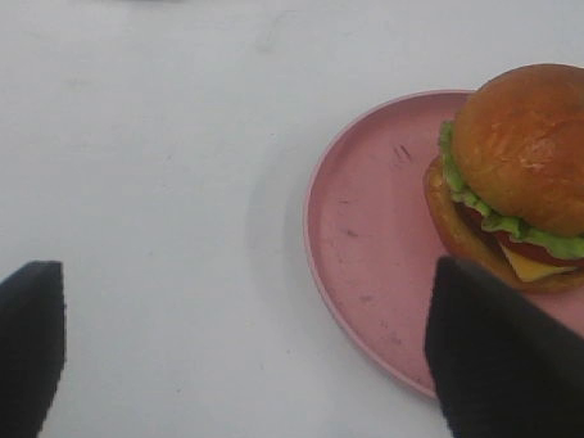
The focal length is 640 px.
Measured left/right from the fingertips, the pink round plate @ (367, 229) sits 8 centimetres right.
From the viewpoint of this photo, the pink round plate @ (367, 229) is 38 centimetres away.
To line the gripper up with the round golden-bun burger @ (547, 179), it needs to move 14 centimetres right.
